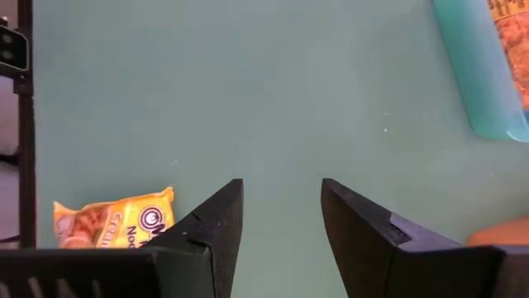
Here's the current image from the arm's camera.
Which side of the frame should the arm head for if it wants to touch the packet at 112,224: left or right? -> left
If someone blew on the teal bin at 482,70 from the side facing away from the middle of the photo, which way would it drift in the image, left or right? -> left
